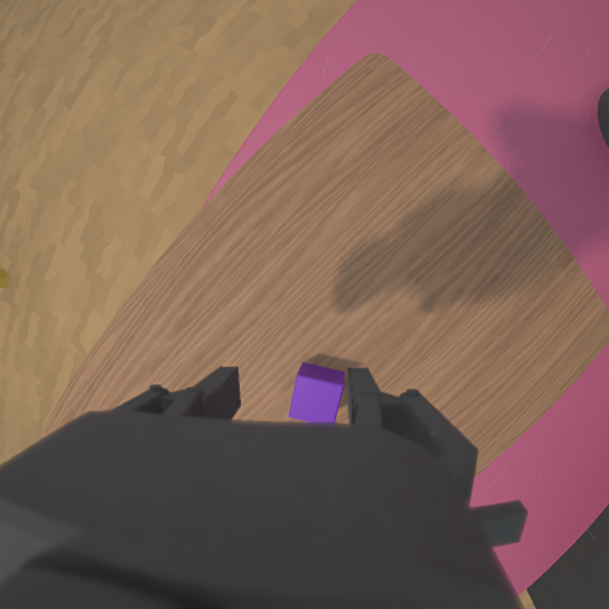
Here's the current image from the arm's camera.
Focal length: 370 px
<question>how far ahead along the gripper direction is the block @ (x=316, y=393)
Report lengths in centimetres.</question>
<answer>8.2</answer>
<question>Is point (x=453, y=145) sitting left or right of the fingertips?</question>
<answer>right</answer>
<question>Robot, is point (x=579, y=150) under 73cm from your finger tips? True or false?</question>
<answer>true</answer>
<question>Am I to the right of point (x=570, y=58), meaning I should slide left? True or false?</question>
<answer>false</answer>
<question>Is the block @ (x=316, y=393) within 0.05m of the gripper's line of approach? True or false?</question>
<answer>true</answer>
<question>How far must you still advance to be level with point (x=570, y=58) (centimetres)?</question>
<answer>10.4</answer>
